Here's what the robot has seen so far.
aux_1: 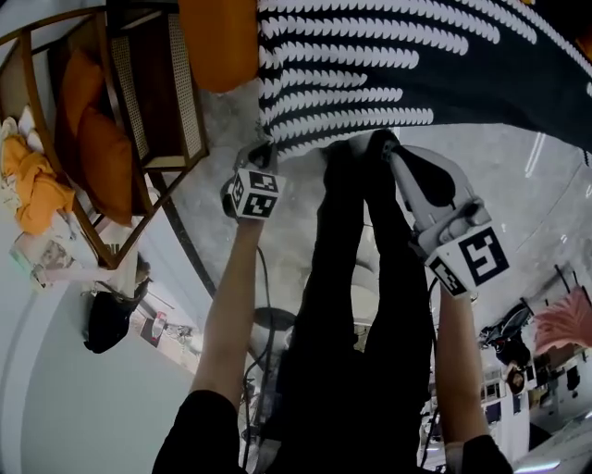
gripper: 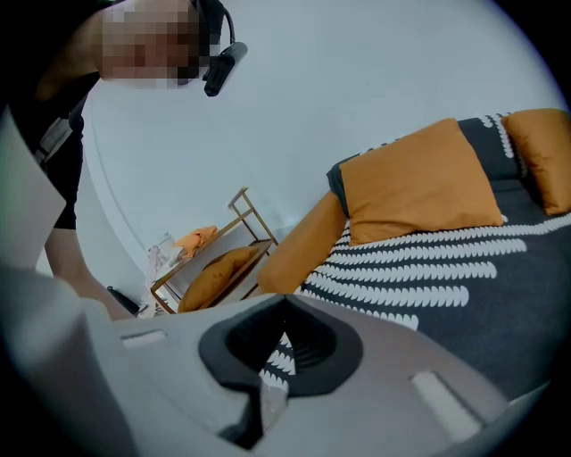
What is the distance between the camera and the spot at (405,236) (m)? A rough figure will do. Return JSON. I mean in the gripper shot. {"estimate_m": 0.35}
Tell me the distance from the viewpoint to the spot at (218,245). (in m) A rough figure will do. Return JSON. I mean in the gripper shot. {"estimate_m": 0.88}
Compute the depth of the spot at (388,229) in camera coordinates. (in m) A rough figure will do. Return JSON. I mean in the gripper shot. {"estimate_m": 0.38}
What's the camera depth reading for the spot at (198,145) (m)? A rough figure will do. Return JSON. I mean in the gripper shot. {"estimate_m": 0.86}
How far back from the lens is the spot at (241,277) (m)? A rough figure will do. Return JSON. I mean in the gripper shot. {"estimate_m": 0.66}
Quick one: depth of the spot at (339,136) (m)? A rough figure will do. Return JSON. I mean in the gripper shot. {"estimate_m": 0.59}
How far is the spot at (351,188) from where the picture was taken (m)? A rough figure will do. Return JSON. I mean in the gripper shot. {"estimate_m": 0.51}
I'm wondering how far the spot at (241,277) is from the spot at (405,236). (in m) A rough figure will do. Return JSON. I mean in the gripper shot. {"estimate_m": 0.72}
